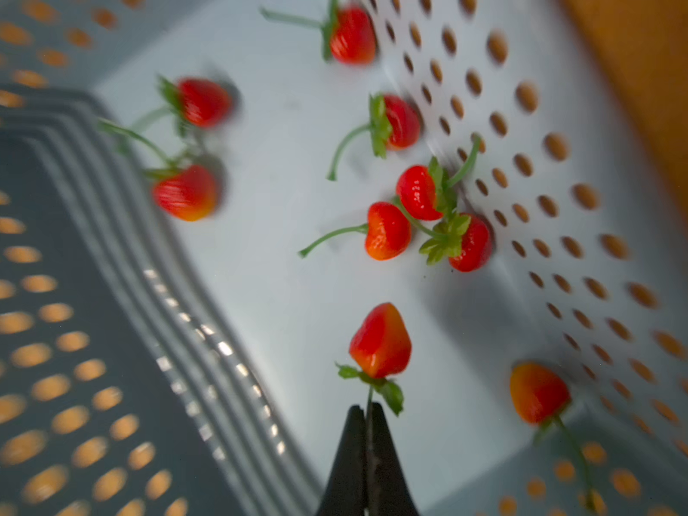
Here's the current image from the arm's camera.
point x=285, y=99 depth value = 145 millimetres.
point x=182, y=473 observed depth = 137 millimetres.
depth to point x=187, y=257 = 151 millimetres.
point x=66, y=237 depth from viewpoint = 147 millimetres.
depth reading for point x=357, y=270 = 146 millimetres.
